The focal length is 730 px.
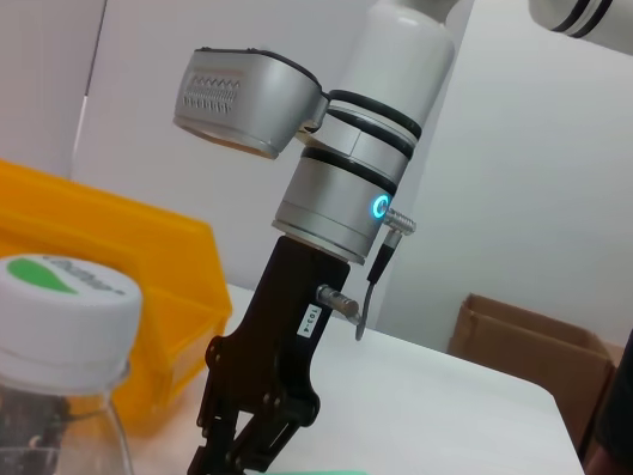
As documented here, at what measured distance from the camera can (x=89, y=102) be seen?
2.809ft

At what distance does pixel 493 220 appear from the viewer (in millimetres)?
2609

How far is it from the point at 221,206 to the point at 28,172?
32.2 cm

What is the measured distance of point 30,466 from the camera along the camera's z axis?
0.474 ft

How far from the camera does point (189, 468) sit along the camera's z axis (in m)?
0.399

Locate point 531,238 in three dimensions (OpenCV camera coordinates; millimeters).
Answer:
(766, 4, 2604)

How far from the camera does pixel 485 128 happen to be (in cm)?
254.7

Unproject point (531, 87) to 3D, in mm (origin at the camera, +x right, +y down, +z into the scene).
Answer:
(732, -509, 2499)

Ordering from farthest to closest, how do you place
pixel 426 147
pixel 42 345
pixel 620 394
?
pixel 620 394 → pixel 426 147 → pixel 42 345

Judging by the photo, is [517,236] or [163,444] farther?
[517,236]

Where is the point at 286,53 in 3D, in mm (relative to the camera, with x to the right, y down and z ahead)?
(-33, -206, 817)

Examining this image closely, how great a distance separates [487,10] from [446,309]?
105.6 cm

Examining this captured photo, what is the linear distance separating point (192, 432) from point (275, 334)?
5.67 inches

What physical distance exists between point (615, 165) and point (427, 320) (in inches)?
33.28

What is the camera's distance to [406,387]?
2.165 ft

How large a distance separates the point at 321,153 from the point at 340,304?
7.8 centimetres

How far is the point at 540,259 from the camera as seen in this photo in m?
2.613

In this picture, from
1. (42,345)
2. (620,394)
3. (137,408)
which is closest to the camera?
(42,345)

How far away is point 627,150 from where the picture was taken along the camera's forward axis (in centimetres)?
250.4

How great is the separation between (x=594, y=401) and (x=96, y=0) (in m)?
2.082

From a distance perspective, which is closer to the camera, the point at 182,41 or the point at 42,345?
the point at 42,345

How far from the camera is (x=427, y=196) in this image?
2.625m

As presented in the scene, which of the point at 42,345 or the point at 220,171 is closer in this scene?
the point at 42,345
